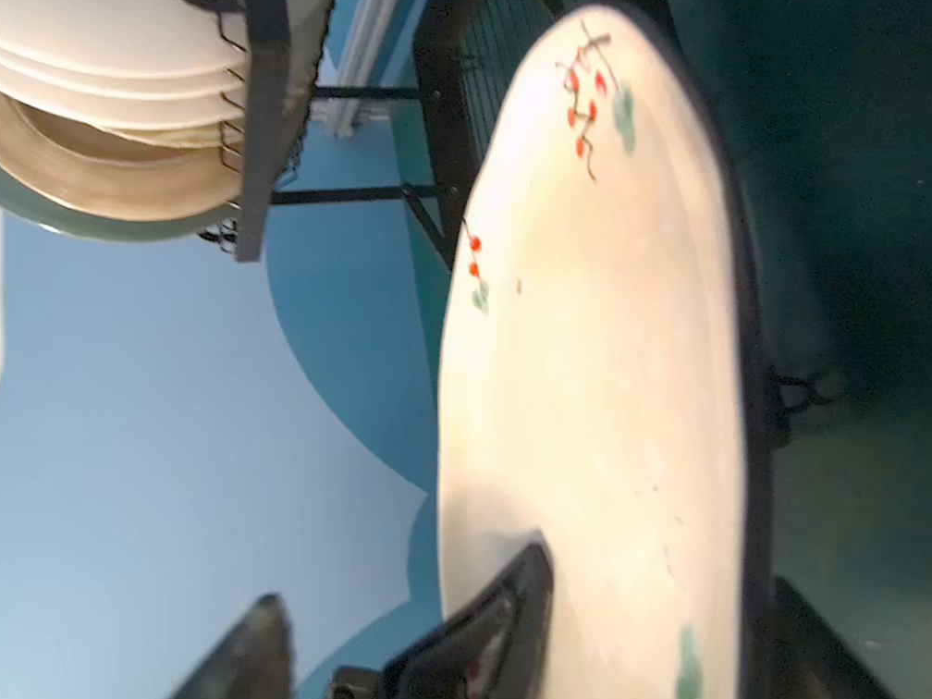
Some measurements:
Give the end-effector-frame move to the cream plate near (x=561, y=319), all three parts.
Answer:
That's 1.8 cm right, 0.1 cm up and 8.1 cm forward.
